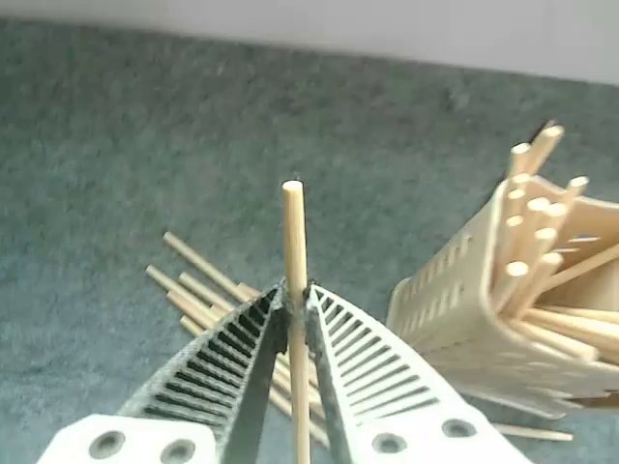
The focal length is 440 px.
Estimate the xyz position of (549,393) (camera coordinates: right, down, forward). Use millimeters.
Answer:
(138, 92, 252)

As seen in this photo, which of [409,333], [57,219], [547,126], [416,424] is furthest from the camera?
[547,126]

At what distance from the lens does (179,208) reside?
0.345 m

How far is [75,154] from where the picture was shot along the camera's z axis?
35.3 centimetres

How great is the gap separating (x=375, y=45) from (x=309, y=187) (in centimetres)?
16.6

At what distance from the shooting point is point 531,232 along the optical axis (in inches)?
6.22

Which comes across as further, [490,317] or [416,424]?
[490,317]

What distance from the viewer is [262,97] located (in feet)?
1.297

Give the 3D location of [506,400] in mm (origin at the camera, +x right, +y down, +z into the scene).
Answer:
(138, 117, 307)

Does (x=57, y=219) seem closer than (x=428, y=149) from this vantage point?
Yes

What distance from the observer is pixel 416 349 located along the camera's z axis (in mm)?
267

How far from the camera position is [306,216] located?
13.93 inches

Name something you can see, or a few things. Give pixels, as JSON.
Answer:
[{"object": "single chopstick", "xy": [295, 233]}]

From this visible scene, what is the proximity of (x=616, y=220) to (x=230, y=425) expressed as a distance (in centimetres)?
21.5

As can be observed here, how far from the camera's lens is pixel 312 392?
0.984ft

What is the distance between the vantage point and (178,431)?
72mm

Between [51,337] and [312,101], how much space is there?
11.06 inches

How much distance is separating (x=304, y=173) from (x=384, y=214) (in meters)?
0.076
